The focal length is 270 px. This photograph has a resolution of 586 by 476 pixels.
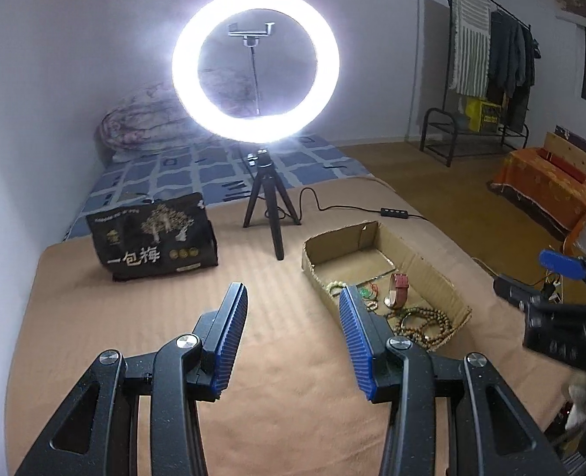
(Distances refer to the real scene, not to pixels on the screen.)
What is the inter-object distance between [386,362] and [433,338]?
0.320 metres

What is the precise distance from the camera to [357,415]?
27.7 centimetres

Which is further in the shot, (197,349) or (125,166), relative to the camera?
(125,166)

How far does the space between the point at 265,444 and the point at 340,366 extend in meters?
0.147

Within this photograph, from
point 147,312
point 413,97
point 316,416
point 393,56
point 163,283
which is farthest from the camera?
point 413,97

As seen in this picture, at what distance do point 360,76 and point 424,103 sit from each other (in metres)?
0.704

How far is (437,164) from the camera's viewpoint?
1.686 m

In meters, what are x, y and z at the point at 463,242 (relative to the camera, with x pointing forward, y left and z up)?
(1.041, -0.774, -0.028)

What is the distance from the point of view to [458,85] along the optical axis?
1431mm

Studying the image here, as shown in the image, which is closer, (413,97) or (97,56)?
(97,56)

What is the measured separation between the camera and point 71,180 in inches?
26.41

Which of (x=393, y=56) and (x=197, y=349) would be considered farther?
(x=393, y=56)

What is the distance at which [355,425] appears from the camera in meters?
0.266

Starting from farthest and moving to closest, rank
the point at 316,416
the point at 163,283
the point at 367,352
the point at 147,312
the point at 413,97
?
the point at 413,97
the point at 163,283
the point at 147,312
the point at 316,416
the point at 367,352

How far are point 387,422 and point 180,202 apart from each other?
0.450 m

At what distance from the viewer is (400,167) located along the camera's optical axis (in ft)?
5.363

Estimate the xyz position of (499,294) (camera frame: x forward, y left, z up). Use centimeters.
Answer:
(16.1, -16.1, -4.7)

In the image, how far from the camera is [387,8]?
1.313 m

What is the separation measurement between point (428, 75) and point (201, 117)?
7.230 feet

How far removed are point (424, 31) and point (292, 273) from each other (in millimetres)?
2248

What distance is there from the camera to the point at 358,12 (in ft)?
4.269

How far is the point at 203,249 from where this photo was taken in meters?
0.464

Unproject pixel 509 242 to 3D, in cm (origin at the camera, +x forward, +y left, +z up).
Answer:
(100.4, -106.5, -4.0)
